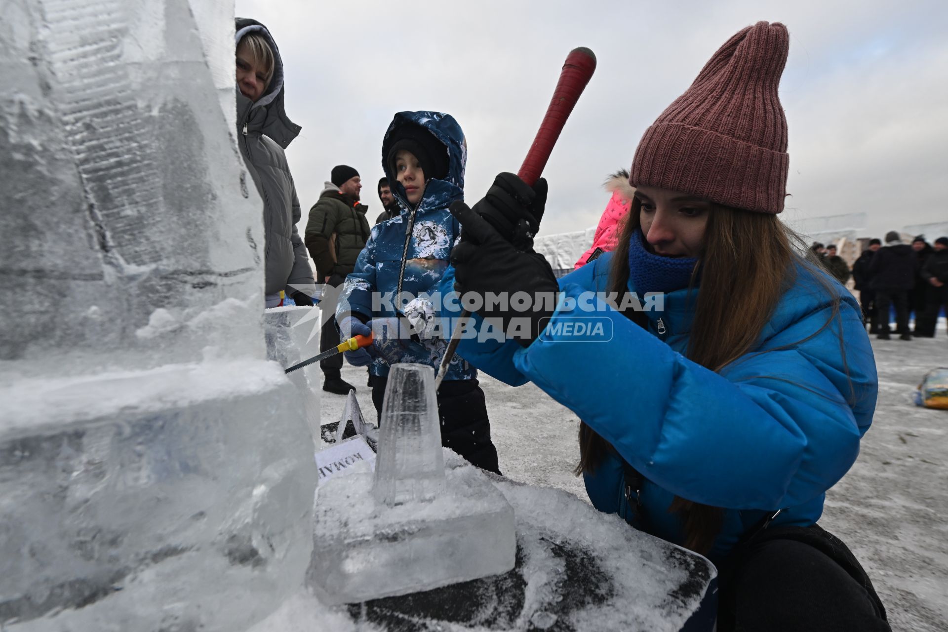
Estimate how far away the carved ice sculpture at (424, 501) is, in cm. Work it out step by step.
Edge pixels: (407, 363), (407, 595)
Physical size ~ 32.5 cm
Size in pixels = 595 - 363 = 232 px
Focal length ~ 470 px
Distance = focal length * physical size / size in pixels = 470 * 32.5 / 232 = 65.8 cm
